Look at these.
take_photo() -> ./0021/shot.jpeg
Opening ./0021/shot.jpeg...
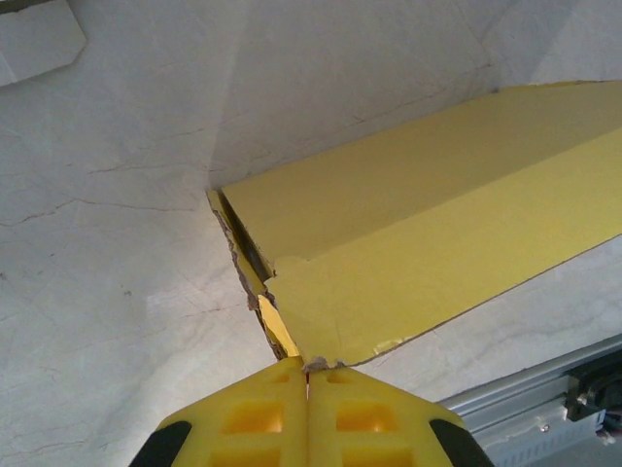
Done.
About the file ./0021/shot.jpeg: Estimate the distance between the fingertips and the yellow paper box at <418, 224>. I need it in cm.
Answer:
5.9 cm
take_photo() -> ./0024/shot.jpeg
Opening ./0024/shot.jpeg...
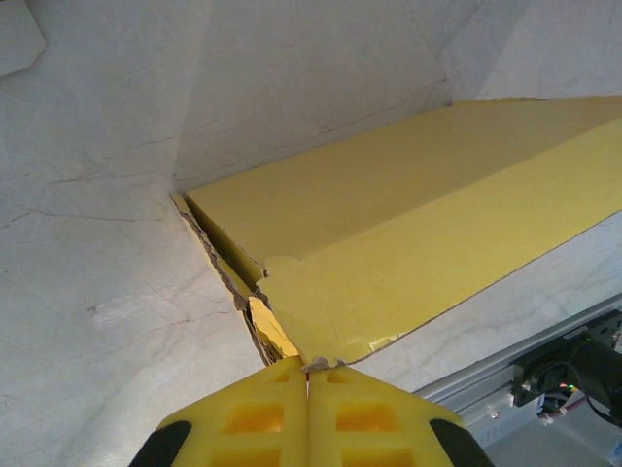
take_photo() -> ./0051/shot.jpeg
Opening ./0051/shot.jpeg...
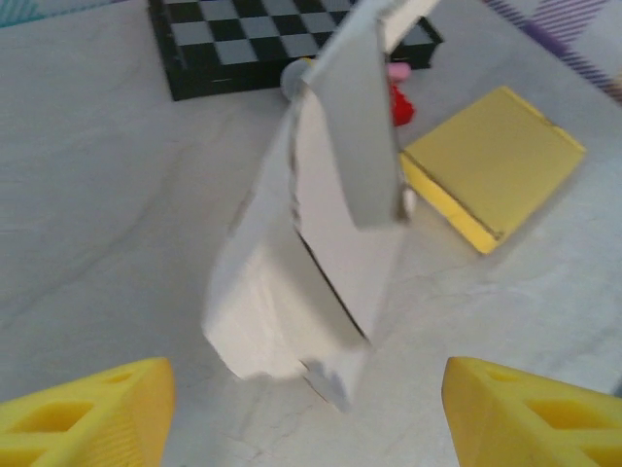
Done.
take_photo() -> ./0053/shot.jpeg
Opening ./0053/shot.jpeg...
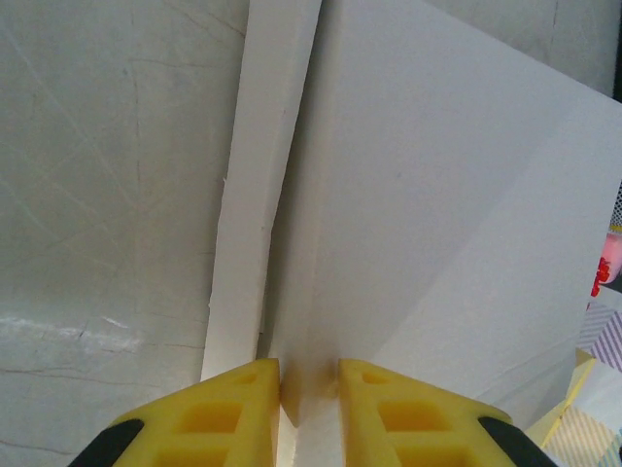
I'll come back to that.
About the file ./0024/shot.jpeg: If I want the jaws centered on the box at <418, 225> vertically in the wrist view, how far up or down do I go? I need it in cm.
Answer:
2.0 cm up
